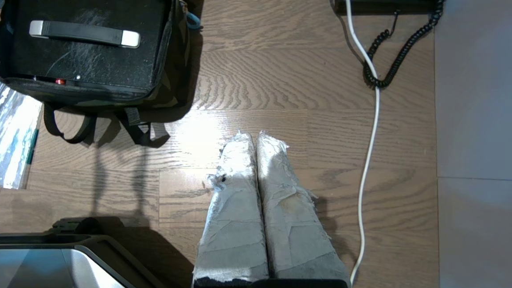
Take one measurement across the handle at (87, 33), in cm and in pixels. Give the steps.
Real size ≈ 19.8 cm
Endpoints: (29, 27), (139, 39)
Apparent size = √((139 - 29)² + (39 - 27)²) = 111 px
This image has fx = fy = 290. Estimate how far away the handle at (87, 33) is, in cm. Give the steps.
Distance from the camera = focal length · real size / apparent size = 290 · 19.8 / 111 = 51.7 cm
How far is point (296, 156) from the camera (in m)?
0.633
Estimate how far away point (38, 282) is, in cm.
38.6
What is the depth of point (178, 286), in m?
0.635
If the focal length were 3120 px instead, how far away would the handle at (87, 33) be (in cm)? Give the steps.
Distance from the camera = focal length · real size / apparent size = 3120 · 19.8 / 111 = 556.5 cm
